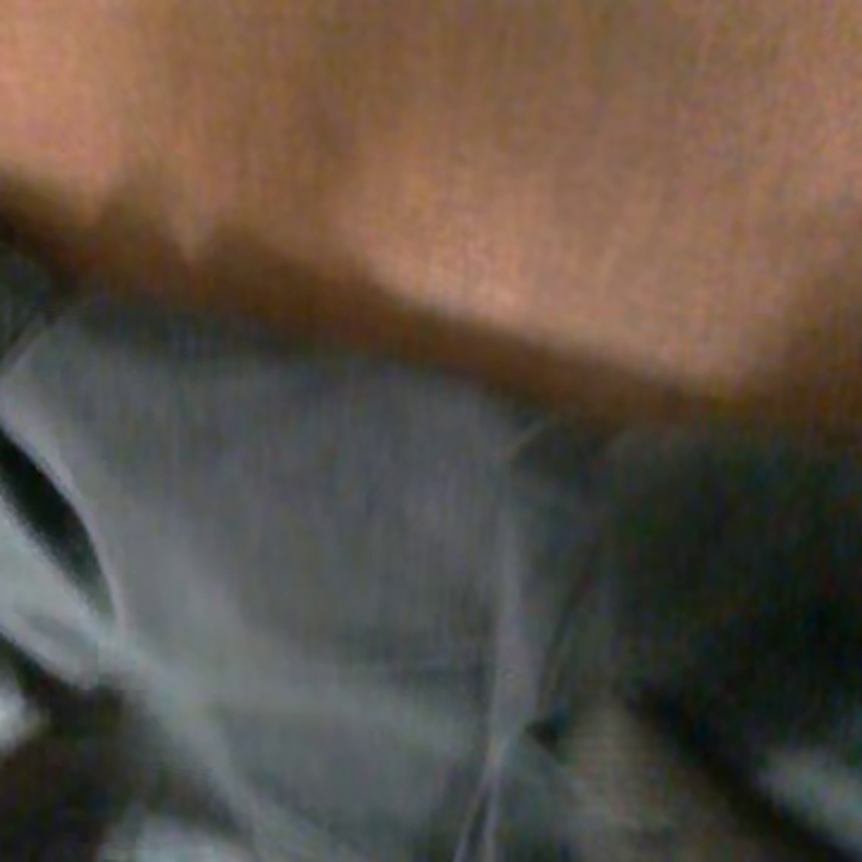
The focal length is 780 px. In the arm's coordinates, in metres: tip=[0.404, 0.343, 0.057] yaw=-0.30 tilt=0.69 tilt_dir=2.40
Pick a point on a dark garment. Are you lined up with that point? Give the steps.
Dark garment: pixel (262, 535)
Where the gripper would land if it went straight down: (537, 591)
Offset right in the image ≈ -0.060 m
Offset up in the image ≈ 0.001 m
Image right, in the arm's axes = (cos(yaw), sin(yaw)) = (cos(-0.30), sin(-0.30)) = (0.955, -0.296)
Image up, in the arm's axes = (-sin(yaw), cos(yaw)) = (0.296, 0.955)
Move = offset right × image right + offset up × image up = -0.060 × (0.955, -0.296) + 0.001 × (0.296, 0.955) = (-0.057, 0.019) m
New position = tip + move = (0.404, 0.343) + (-0.057, 0.019) = (0.347, 0.362) m
Length of the move = √((-0.057)² + 0.019²) = 0.060 m
Lined up (within 0.02 m)? 0.060 ≥ 0.02, so no
